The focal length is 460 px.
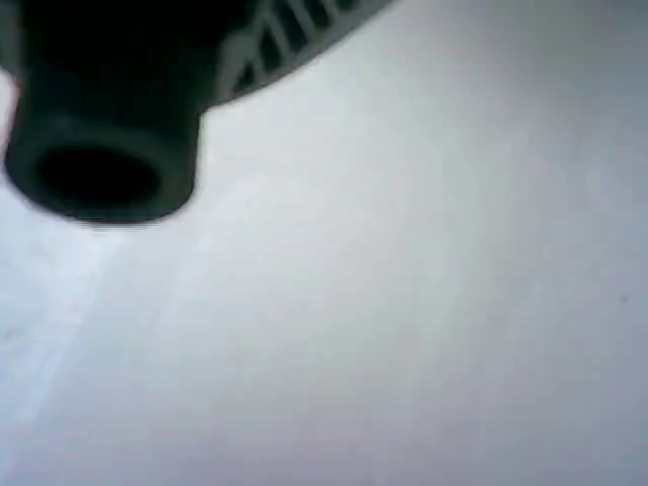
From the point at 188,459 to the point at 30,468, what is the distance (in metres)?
0.076

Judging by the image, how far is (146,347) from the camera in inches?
8.83

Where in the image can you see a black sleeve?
(102,152)

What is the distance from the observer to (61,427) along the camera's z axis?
223 millimetres

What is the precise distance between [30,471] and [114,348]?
75 mm

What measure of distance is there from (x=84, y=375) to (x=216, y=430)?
69mm

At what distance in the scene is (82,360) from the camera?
8.72 inches

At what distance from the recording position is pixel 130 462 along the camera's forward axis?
0.748 ft

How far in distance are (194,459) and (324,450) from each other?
66 mm

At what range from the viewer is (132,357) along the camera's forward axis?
224 mm

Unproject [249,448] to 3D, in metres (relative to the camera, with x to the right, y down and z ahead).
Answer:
(-0.044, 0.105, 0.234)

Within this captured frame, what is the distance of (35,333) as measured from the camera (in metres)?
0.218

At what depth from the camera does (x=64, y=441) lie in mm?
224

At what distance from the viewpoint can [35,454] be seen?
223 millimetres

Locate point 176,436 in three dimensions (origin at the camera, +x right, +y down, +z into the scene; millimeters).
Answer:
(-79, 97, 230)
